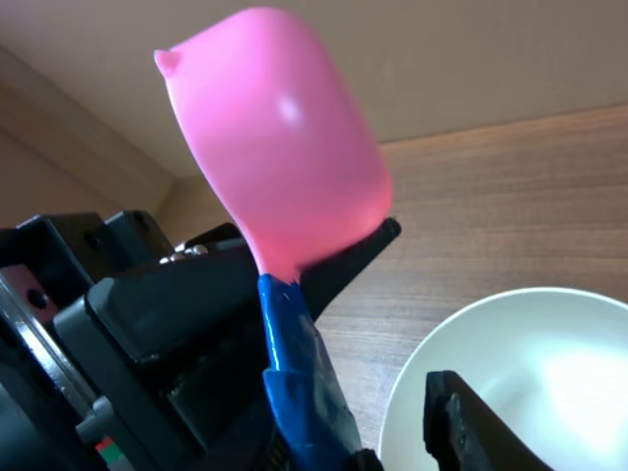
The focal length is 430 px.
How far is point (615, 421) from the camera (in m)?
0.24
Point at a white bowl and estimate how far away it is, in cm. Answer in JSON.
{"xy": [615, 399], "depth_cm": 23.8}
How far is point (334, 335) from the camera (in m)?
0.43
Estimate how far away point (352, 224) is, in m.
0.11
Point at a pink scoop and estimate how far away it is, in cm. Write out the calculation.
Location: (284, 148)
Edges: (217, 25), (339, 250)
Apparent size = sqrt((339 - 217)^2 + (250 - 25)^2) = 256 px
True size: about 6.1 cm
Distance = focal length * true size / apparent size = 430 * 6.1 / 256 = 10.2 cm
